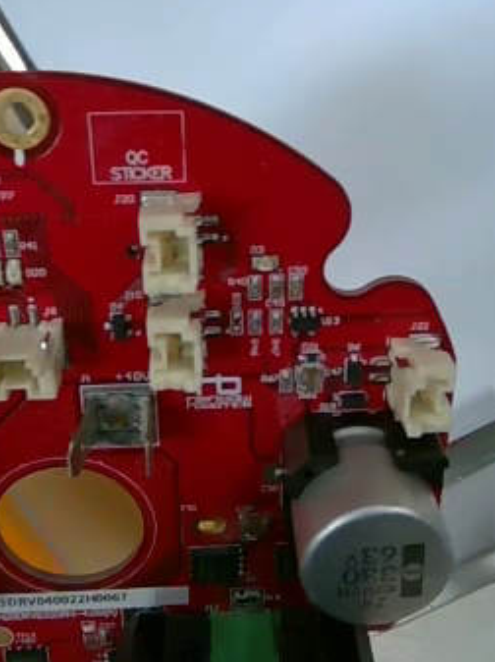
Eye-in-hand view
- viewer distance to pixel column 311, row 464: 0.090 meters
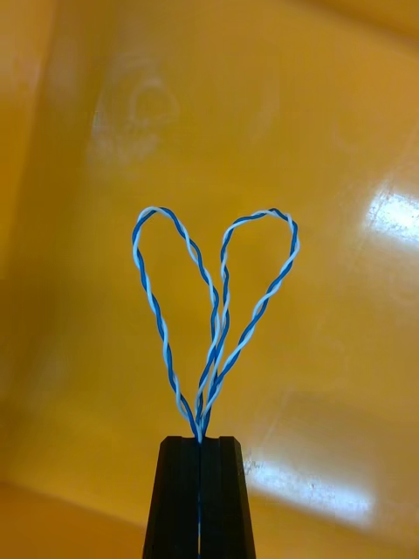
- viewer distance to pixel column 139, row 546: 0.190 meters
